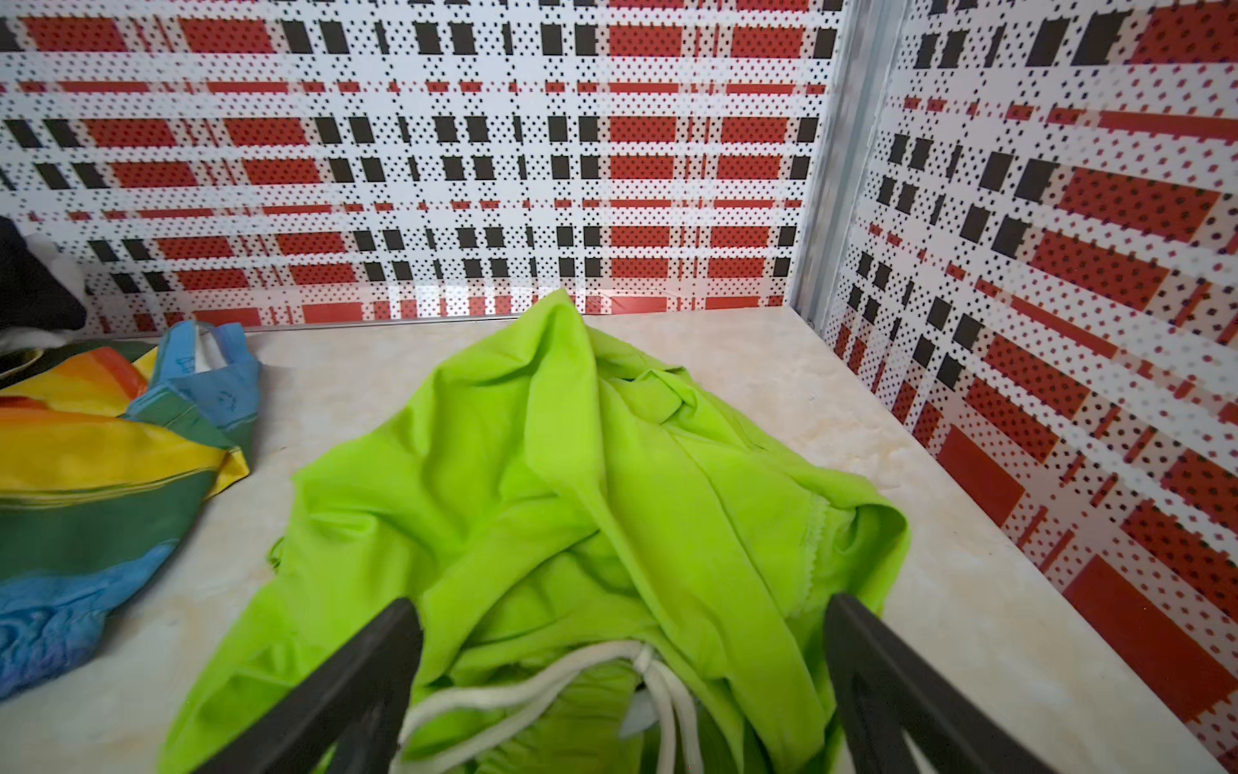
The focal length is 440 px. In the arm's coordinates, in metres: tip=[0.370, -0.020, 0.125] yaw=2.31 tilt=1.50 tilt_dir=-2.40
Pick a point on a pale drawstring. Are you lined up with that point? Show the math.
Pale drawstring: pixel (539, 689)
Going straight down, the gripper lands at: (621, 756)
Gap right in the picture: about -0.025 m
Gap up in the picture: about 0.012 m
Picture right, in the arm's axes = (cos(yaw), sin(yaw)) = (cos(2.31), sin(2.31)) = (-0.674, 0.739)
Picture up, in the arm's axes = (-sin(yaw), cos(yaw)) = (-0.739, -0.674)
Move = gap right * picture right + gap up * picture up = -0.025 * (-0.674, 0.739) + 0.012 * (-0.739, -0.674) = (0.008, -0.027) m
New position = tip + move = (0.370, -0.020) + (0.008, -0.027) = (0.378, -0.047) m
Length of the move = sqrt(0.008^2 + (-0.027)^2) = 0.028 m
Lined up (within 0.02 m)? 0.028 >= 0.02, so no
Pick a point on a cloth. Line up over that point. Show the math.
Cloth: pixel (565, 501)
Going straight down, the gripper lands at: (621, 756)
Gap right in the picture: about -0.023 m
Gap up in the picture: about 0.070 m
Picture right, in the arm's axes = (cos(yaw), sin(yaw)) = (cos(2.31), sin(2.31)) = (-0.674, 0.739)
Picture up, in the arm's axes = (-sin(yaw), cos(yaw)) = (-0.739, -0.674)
Move = gap right * picture right + gap up * picture up = -0.023 * (-0.674, 0.739) + 0.070 * (-0.739, -0.674) = (-0.036, -0.064) m
New position = tip + move = (0.370, -0.020) + (-0.036, -0.064) = (0.334, -0.084) m
Length of the move = sqrt((-0.036)^2 + (-0.064)^2) = 0.073 m
Lined up already (within 0.02 m)? 0.073 >= 0.02, so no
